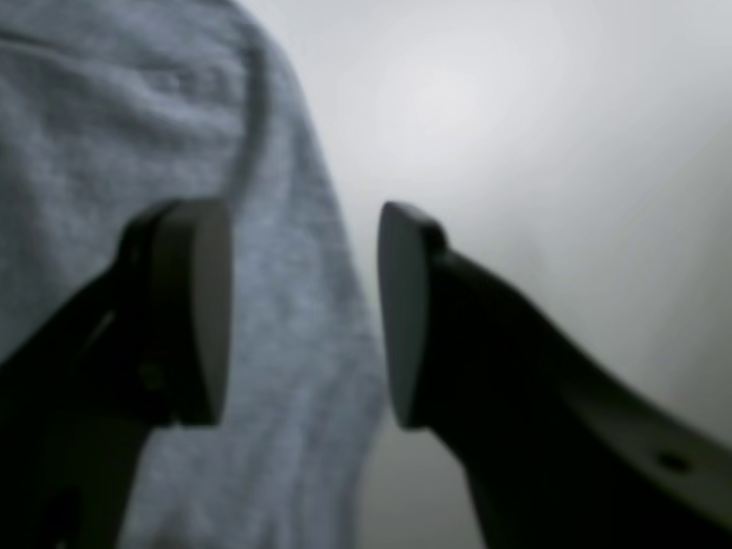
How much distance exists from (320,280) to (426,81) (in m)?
0.129

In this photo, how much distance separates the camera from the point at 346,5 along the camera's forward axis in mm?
271

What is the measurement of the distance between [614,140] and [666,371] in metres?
0.148

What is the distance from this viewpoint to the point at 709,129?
415mm

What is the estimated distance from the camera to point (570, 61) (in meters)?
0.351

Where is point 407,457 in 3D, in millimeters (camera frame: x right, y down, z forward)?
(18, 83, 245)

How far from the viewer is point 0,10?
0.190 metres

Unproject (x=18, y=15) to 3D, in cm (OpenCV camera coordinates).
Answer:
(-13.7, -10.2, 19.4)

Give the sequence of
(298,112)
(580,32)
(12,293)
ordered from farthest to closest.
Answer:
(580,32), (298,112), (12,293)

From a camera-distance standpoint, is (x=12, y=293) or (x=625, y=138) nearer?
(x=12, y=293)

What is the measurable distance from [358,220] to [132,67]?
119 millimetres

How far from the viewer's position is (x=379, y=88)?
0.894ft

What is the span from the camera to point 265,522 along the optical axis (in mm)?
207

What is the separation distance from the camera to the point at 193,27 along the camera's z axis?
0.751 feet

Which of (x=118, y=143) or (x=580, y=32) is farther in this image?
(x=580, y=32)

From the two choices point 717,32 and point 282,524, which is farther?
point 717,32

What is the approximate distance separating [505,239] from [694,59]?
0.252 metres

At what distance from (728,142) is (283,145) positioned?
0.359 m

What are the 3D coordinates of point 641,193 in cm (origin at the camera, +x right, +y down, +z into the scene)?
(17.5, -5.2, 36.3)

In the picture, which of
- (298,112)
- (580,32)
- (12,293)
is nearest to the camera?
(12,293)

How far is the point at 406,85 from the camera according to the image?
0.282m

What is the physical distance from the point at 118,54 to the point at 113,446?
0.188 m

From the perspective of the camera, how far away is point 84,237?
19.1 centimetres
